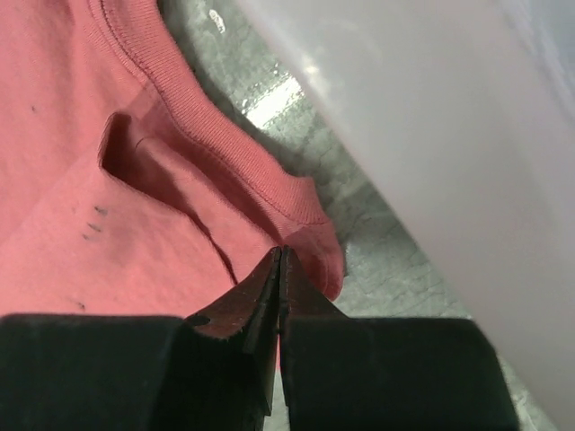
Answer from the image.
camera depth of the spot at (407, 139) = 125 mm
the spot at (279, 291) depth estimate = 103 mm
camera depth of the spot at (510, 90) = 109 mm
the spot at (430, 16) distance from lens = 107 mm
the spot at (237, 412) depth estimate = 61 mm
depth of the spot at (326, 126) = 136 mm
